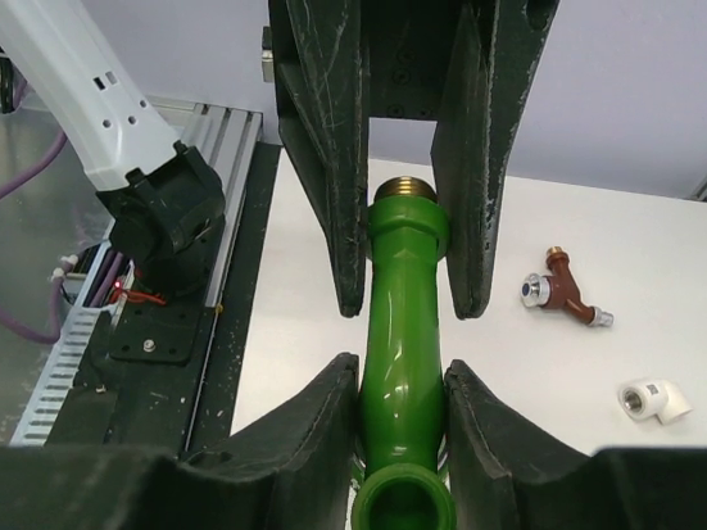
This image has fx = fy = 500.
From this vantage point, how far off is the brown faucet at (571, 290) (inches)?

about 22.3in

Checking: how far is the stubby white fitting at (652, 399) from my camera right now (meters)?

about 0.490m

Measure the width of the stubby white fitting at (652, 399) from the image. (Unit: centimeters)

about 3.7cm

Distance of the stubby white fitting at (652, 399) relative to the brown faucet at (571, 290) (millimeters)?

about 144mm

